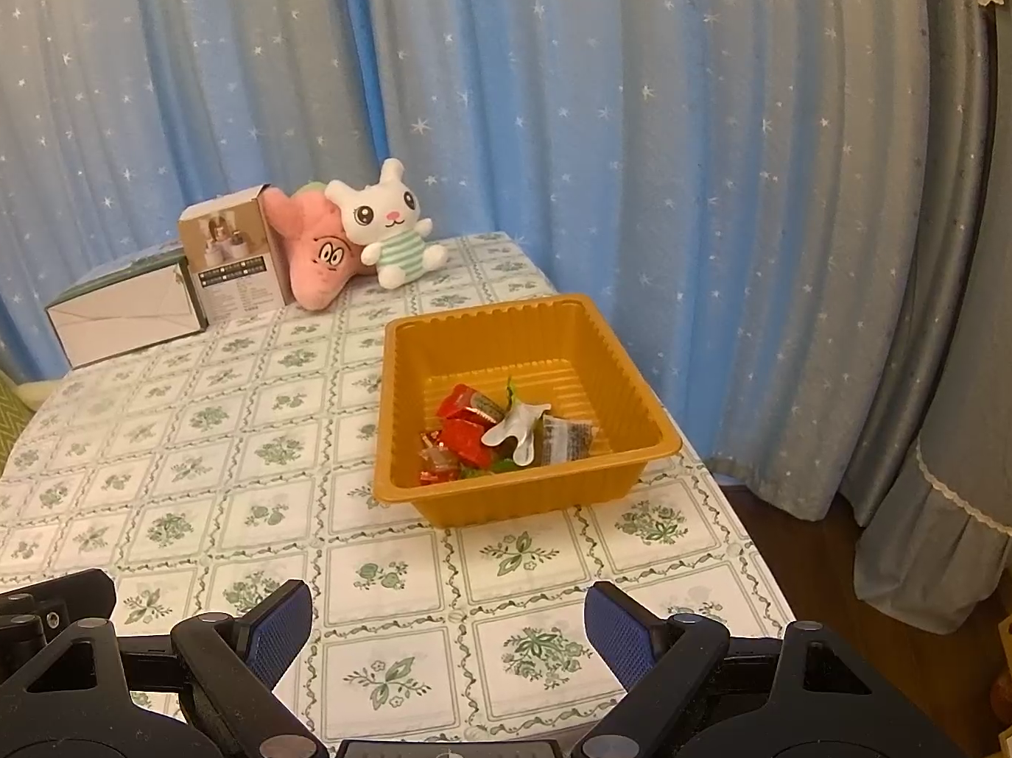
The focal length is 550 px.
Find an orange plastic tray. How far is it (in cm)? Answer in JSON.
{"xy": [558, 349], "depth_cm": 57.5}
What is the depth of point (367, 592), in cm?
38.5
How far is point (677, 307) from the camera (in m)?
1.001
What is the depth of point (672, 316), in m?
1.013
